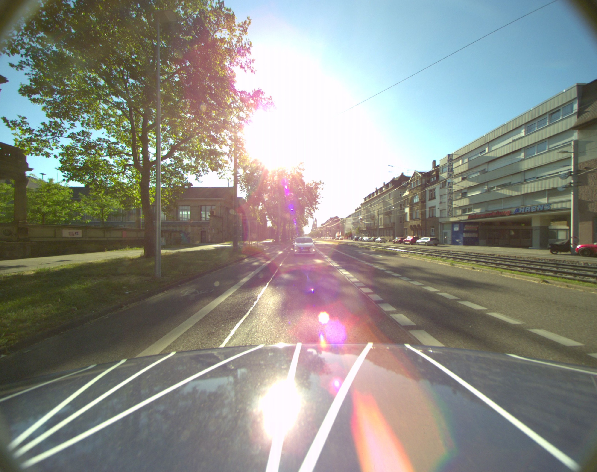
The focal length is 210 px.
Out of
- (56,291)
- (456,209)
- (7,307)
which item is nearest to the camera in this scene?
(7,307)

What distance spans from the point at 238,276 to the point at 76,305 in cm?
480

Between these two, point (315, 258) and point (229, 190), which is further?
point (229, 190)

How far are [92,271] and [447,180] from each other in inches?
1926

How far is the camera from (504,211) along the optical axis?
88.2ft

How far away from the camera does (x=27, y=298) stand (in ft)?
15.8

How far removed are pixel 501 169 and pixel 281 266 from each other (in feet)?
110

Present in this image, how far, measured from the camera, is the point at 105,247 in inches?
598

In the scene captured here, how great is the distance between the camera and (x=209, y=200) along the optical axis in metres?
37.8

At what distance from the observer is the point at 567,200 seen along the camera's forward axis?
817 inches

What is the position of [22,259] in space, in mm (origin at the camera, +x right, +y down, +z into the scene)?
(-13848, 1043, 10467)

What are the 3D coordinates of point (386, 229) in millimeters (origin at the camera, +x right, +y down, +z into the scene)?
(26922, -2729, 64838)

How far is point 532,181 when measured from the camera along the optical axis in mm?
23865

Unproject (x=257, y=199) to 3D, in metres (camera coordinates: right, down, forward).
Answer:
(-8.19, -7.56, 40.30)

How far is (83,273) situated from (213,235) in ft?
88.8

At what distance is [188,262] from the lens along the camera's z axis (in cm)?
1139

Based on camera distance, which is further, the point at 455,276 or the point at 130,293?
the point at 455,276

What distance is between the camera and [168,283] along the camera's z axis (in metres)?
6.84

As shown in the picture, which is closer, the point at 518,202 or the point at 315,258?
the point at 315,258

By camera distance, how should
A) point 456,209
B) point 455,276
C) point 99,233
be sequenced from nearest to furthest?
point 455,276 < point 99,233 < point 456,209

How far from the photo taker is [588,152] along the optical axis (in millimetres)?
19241

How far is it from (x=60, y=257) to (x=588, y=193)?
41487mm

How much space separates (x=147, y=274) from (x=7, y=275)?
4512mm
